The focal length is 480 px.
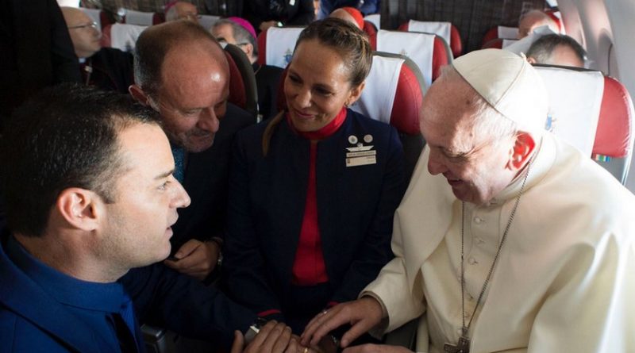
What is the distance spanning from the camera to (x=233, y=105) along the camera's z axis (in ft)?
7.07

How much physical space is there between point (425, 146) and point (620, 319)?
903 mm

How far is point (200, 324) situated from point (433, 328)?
2.66ft

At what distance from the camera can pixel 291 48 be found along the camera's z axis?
349 centimetres

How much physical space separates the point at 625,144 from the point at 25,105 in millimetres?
1894

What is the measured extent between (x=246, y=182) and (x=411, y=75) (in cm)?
79

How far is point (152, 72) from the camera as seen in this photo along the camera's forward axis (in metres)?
1.67

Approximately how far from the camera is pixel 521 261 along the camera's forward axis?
1363 mm

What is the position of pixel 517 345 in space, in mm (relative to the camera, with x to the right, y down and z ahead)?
(591, 499, 1416)

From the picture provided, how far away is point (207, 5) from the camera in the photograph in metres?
6.36

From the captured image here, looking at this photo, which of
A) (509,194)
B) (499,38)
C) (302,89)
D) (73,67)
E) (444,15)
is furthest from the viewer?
(444,15)

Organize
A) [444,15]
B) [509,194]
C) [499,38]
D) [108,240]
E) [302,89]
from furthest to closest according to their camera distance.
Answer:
[444,15] → [499,38] → [302,89] → [509,194] → [108,240]

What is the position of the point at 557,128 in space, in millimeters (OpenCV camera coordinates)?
(920, -183, 1840)

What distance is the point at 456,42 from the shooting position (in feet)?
16.1

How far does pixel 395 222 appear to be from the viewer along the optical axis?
177 centimetres

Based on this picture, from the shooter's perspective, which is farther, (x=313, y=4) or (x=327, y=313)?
(x=313, y=4)

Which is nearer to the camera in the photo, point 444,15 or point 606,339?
point 606,339

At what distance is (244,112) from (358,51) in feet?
2.15

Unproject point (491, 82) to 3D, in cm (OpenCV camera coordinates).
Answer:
(45, -24, 123)

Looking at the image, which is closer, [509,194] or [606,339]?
[606,339]

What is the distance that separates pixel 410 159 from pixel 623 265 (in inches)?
39.2

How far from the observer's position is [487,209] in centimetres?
151

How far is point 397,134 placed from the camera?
6.18 ft
